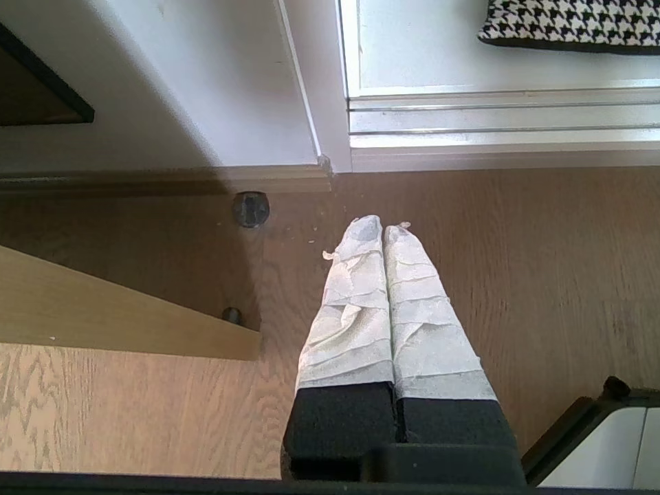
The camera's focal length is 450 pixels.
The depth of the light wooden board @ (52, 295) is 0.239 metres.
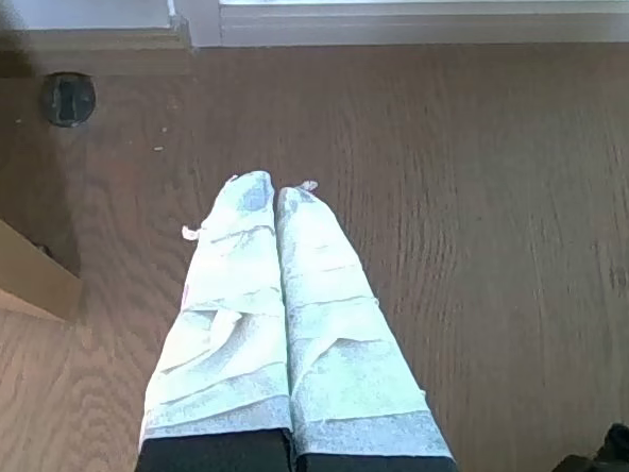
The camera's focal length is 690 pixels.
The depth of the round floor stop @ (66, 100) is 0.726 metres.
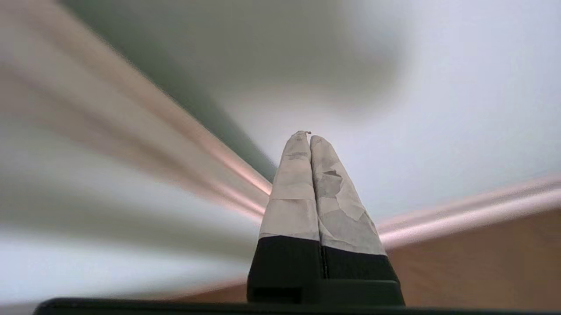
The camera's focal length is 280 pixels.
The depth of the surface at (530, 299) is 0.550 metres.
